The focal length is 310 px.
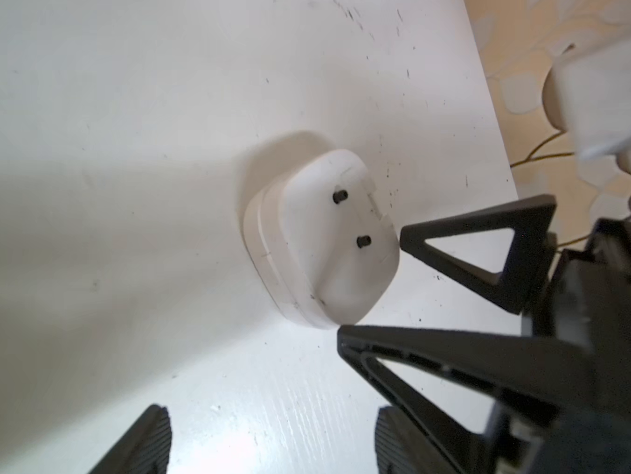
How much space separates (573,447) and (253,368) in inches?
5.07

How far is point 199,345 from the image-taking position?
0.15 meters

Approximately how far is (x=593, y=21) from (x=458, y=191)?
33.6 cm

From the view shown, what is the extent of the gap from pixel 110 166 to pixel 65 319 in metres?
0.07

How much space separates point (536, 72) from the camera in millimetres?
541

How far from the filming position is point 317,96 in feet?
0.80

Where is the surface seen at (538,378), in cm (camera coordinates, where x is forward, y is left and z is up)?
(10.6, -6.8, -4.1)

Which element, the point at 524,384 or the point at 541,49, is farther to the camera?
the point at 541,49

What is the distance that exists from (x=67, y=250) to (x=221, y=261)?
71 mm

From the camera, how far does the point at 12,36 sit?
0.12m

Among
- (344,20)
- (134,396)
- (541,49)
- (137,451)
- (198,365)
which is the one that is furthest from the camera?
(541,49)

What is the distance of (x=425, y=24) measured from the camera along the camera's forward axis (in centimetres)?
40.7

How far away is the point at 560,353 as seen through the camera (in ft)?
0.36

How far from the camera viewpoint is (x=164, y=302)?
142 mm

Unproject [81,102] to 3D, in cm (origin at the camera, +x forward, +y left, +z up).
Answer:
(13.0, 10.6, 5.7)

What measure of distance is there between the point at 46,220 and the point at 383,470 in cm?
14.8

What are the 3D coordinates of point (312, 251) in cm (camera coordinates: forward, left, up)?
(19.0, 0.3, -0.9)

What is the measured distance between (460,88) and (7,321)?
19.85 inches

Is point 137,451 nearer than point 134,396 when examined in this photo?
Yes

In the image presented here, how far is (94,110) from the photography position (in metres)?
0.13

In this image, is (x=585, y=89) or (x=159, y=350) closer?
(x=585, y=89)

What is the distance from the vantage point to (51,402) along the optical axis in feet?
0.35

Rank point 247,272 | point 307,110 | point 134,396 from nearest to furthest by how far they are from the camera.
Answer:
point 134,396 → point 247,272 → point 307,110
